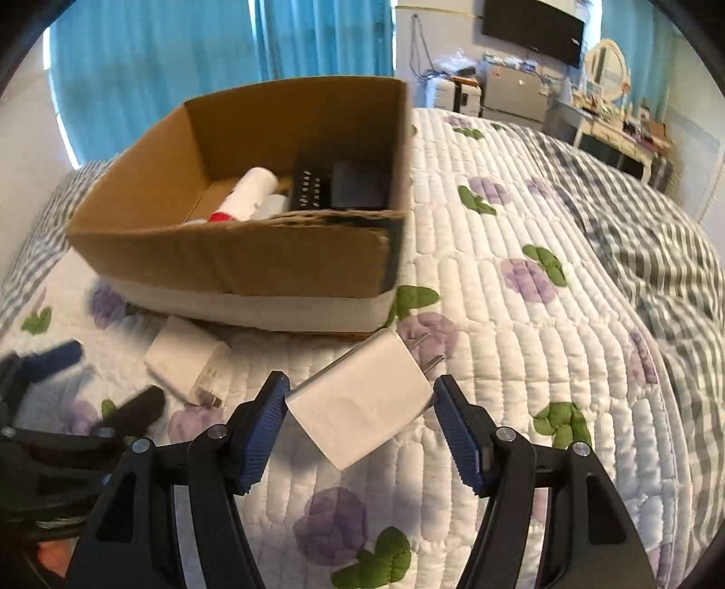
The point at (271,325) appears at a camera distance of 6.3 inches.
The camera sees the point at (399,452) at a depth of 5.3 inches.
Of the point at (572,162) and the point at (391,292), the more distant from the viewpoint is the point at (572,162).
